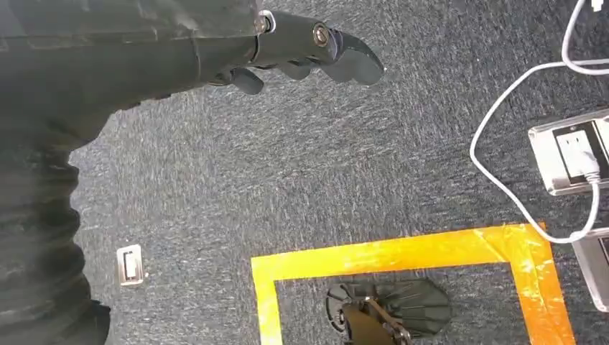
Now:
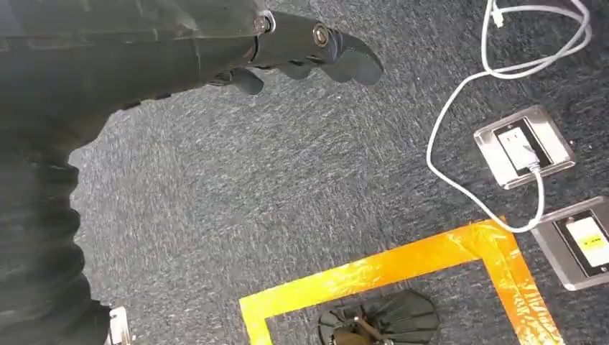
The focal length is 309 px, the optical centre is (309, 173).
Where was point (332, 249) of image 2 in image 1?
[352, 225]
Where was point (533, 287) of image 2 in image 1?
[560, 300]
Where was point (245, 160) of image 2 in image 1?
[275, 121]
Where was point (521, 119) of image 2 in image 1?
[588, 122]
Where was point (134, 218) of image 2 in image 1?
[157, 163]
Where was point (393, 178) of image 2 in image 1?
[429, 164]
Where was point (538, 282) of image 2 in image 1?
[566, 296]
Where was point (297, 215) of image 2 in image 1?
[321, 185]
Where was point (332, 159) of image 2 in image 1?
[367, 133]
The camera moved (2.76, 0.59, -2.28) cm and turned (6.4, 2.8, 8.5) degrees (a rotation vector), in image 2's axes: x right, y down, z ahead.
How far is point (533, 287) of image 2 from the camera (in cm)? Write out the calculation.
Match in image 1: (560, 300)
Lens distortion: small
With the camera's turn undone = (560, 300) rotated by (-6.4, -2.8, -8.5) degrees = (565, 298)
Disparity in x = 565 − 533 = 32 px
Pixels from centre = 565 − 309 = 256 px
Depth = (focal length × move right − pixels from centre × move ahead) ÷ disparity = (309 × 2.76 − 256 × (-2.28)) ÷ 32 = (852.84 − (-583.68)) ÷ 32 = 1436.52 ÷ 32 = 44.9 cm
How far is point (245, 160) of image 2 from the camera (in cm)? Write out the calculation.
Match in image 1: (275, 121)
Lens distortion: small
With the camera's turn undone = (275, 121) rotated by (-6.4, -2.8, -8.5) degrees = (255, 162)
Disparity in x = 255 − 245 = 10 px
Pixels from centre = 255 − 309 = -54 px
Depth = (focal length × move right − pixels from centre × move ahead) ÷ disparity = (309 × 2.76 − (-54) × (-2.28)) ÷ 10 = (852.84 − 123.12) ÷ 10 = 729.72 ÷ 10 = 73.0 cm
